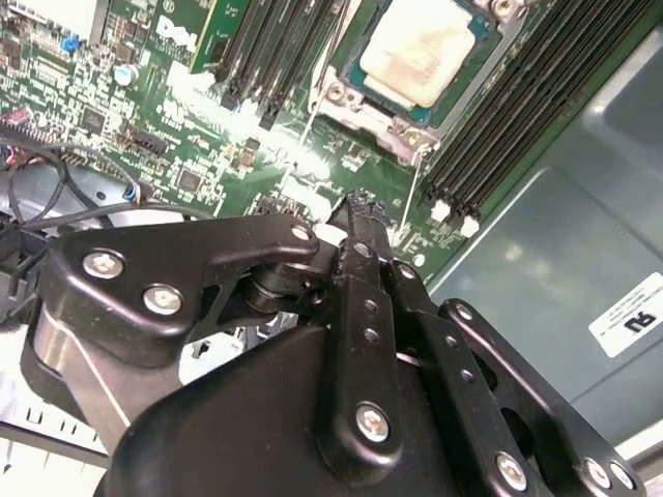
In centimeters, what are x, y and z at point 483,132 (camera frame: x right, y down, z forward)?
(8.1, -6.0, 21.5)

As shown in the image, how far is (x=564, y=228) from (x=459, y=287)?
72 millimetres

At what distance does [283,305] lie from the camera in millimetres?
110

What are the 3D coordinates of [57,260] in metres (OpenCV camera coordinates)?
(-0.044, 0.002, 0.065)

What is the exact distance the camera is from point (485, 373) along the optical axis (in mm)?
106

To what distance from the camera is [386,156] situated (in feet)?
0.74

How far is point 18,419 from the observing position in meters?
0.23

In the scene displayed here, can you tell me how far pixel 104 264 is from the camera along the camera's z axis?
0.228ft

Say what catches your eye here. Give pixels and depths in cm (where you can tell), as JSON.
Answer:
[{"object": "cpu cover", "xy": [416, 50], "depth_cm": 18.9}, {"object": "thin wire locking lever", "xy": [411, 189]}]

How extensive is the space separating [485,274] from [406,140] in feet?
0.28

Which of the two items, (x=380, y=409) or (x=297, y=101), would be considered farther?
(x=297, y=101)

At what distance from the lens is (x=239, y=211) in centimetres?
24.8

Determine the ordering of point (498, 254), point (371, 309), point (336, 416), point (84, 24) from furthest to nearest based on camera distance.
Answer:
point (498, 254) > point (84, 24) > point (371, 309) > point (336, 416)

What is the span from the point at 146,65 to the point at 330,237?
145mm

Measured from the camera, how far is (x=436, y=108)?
0.21 m

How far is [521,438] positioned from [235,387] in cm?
7.2

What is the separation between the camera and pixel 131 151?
0.753ft

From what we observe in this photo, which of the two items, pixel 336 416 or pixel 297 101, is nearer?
pixel 336 416
